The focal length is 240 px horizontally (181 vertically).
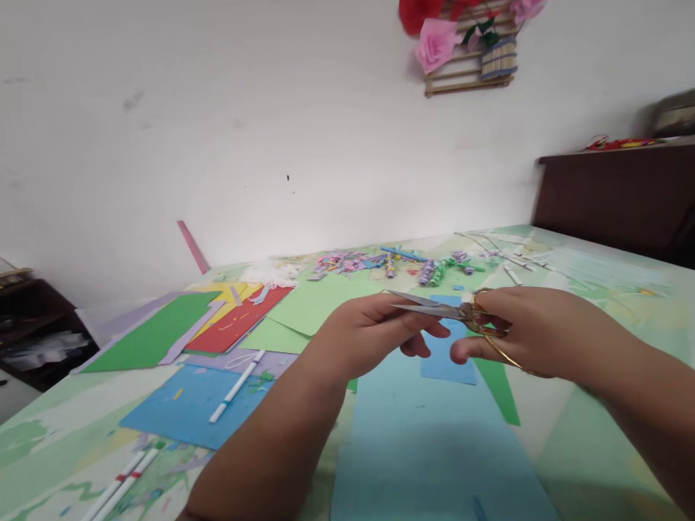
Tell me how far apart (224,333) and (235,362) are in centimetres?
10.7

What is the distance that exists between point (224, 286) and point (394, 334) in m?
0.719

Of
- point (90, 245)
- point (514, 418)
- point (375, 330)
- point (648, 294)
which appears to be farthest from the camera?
point (90, 245)

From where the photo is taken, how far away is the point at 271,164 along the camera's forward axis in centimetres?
77.9

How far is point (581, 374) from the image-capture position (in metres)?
0.146

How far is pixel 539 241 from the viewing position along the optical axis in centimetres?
71.1

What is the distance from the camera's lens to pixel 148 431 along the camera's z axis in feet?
1.021

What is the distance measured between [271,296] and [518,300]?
563 mm

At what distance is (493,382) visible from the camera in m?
0.301

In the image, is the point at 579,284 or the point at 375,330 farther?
the point at 579,284

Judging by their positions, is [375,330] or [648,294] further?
[648,294]

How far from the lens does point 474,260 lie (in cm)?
64.5

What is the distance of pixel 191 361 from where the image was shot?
1.417 ft

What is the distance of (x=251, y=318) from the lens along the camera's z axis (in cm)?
53.1

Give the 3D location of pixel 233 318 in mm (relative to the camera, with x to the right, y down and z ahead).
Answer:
(-261, 178, 546)

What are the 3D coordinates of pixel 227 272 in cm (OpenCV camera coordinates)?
(-43.9, 6.0, 87.6)

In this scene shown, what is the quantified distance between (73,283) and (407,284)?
1.521m

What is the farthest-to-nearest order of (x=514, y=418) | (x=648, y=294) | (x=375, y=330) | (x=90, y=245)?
(x=90, y=245) → (x=648, y=294) → (x=514, y=418) → (x=375, y=330)

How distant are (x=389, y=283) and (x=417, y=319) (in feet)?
1.445

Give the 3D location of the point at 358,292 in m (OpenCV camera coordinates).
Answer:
(0.028, 0.106, 0.585)

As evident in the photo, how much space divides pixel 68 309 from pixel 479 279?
1.867 metres

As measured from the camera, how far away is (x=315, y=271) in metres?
0.733
